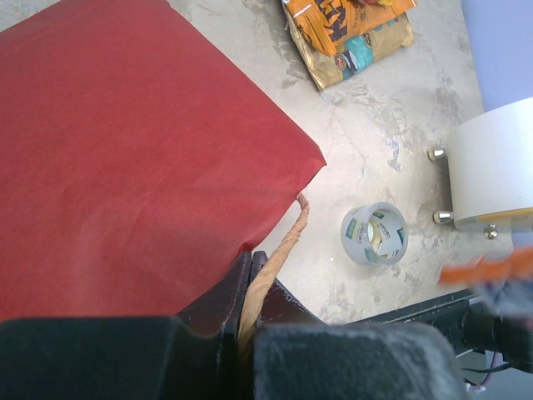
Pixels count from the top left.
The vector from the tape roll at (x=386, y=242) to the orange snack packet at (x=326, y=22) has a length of 35 centimeters.
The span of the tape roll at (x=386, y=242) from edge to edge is 10 centimeters.
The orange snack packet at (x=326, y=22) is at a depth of 47 centimeters.
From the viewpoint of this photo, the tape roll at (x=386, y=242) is 52 centimeters away.
